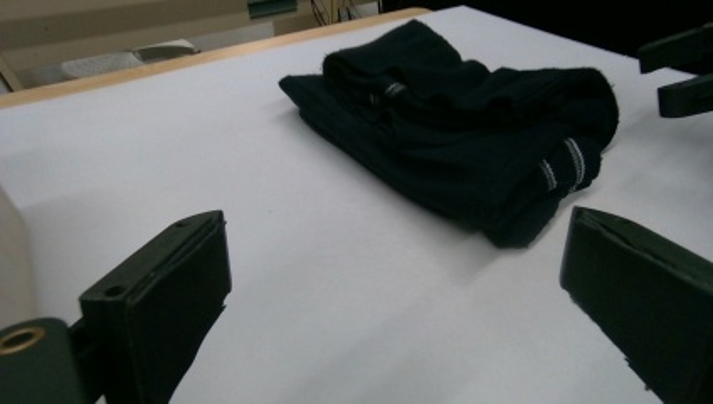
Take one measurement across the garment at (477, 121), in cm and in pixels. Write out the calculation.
Physical size ~ 22.2 cm
Endpoints: (341, 50), (592, 181)
Apparent size = sqrt((592 - 341)**2 + (181 - 50)**2) = 283 px
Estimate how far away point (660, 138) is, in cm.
31.6
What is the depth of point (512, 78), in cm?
30.5
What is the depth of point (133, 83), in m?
0.385
